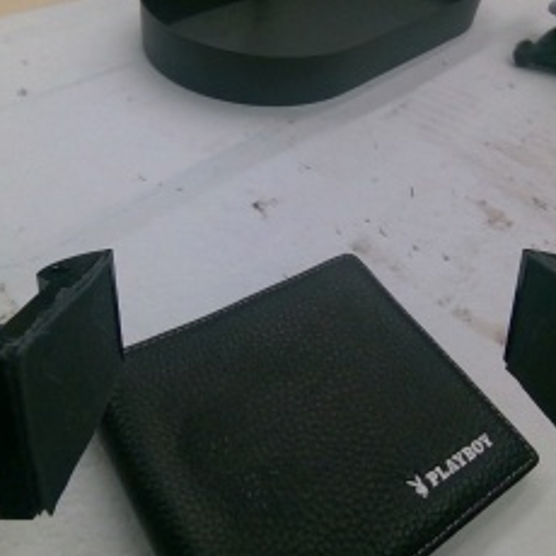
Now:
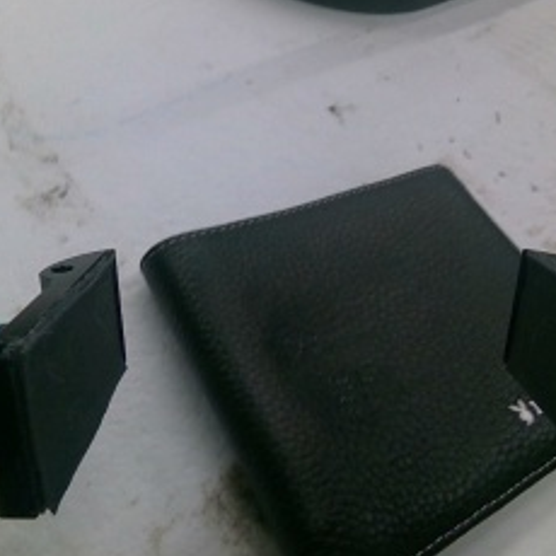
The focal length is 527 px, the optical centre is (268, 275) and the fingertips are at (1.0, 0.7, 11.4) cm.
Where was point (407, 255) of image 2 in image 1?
[314, 347]
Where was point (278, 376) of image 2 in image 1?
[191, 480]
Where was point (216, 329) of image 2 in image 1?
[135, 443]
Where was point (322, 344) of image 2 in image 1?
[232, 444]
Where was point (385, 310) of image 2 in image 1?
[292, 403]
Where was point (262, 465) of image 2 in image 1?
out of view
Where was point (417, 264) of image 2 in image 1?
[323, 355]
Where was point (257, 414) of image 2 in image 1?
[170, 519]
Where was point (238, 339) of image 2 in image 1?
[155, 449]
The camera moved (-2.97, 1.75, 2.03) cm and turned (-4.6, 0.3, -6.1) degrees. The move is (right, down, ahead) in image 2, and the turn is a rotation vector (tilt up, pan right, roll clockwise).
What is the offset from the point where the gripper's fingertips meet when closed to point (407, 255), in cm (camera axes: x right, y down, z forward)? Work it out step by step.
Match in image 1: (314, 347)
Lens distortion: small
Corrected for the turn = (314, 347) rotated by (4.6, -0.3, 6.1) degrees = (305, 309)
Parallax in x = 305 - 407 = -102 px
Pixels from centre = 305 - 268 = 37 px
Depth = (focal length * move right - pixels from centre * move ahead) / parallax = (527 * (-2.97) - 37 * 2.03) / (-102) = (-1565.19 - 75.11) / (-102) = -1640.3 / (-102) = 16.1 cm
Right of the camera = (x - centre x) * depth / focal length = (407 - 268) * 16.1 / 527 = 4.2 cm
Down from the camera = (y - centre y) * depth / focal length = (255 - 275) * 16.1 / 527 = -0.6 cm
From the fingertips = (right, down, depth) - fingertips = (4.2, -0.6, 16.1) - (1.0, 0.7, 11.4) = (3.2, -1.3, 4.7) cm
Between the fingers? no
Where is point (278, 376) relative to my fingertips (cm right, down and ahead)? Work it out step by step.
Match in image 1: (191, 480)
Lens distortion: small
Corrected for the turn = (191, 480) rotated by (4.6, -0.3, 6.1) degrees = (172, 424)
Parallax in x = 172 - 278 = -106 px
Pixels from centre = 172 - 268 = -96 px
Depth = (focal length * move right - pixels from centre * move ahead) / parallax = (527 * (-2.97) - (-96) * 2.03) / (-106) = (-1565.19 - (-194.88)) / (-106) = -1370.31 / (-106) = 12.9 cm
Right of the camera = (x - centre x) * depth / focal length = (278 - 268) * 12.9 / 527 = 0.2 cm
Down from the camera = (y - centre y) * depth / focal length = (376 - 275) * 12.9 / 527 = 2.5 cm
From the fingertips = (right, down, depth) - fingertips = (0.2, 2.5, 12.9) - (1.0, 0.7, 11.4) = (-0.8, 1.8, 1.5) cm
Between the fingers? no
